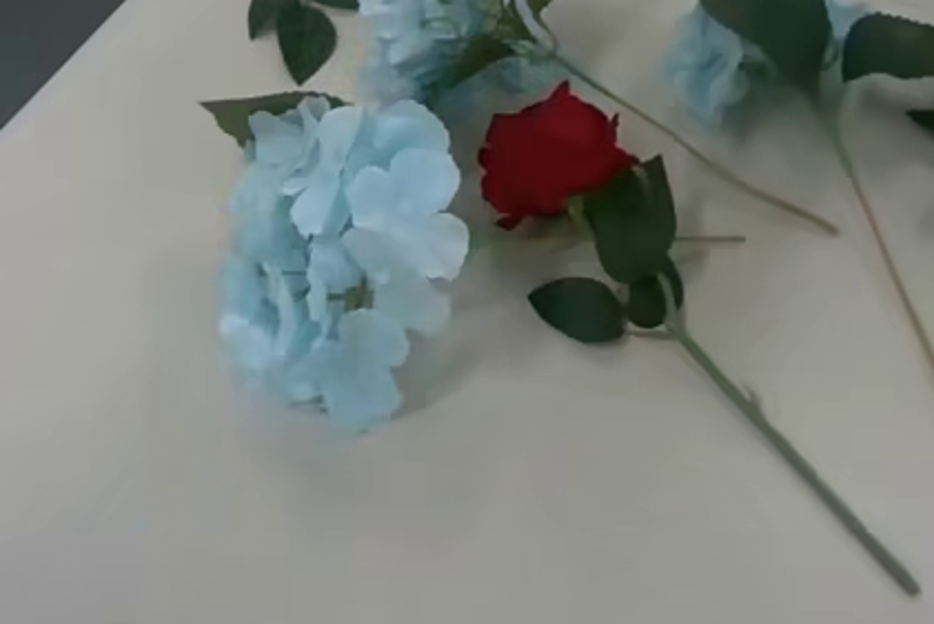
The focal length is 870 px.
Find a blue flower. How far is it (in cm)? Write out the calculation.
Pixel: (344, 252)
Edges: (324, 413), (368, 109)
Span in the image = sqrt((368 - 324)^2 + (413 - 109)^2) = 307 px
Real span: about 14.9 cm
Distance = focal length * real span / span in the image = 870 * 14.9 / 307 = 42.2 cm
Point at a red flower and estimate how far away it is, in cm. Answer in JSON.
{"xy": [553, 156], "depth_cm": 46.4}
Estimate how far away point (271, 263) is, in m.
0.42
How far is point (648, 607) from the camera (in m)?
0.39
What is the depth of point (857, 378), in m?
0.46
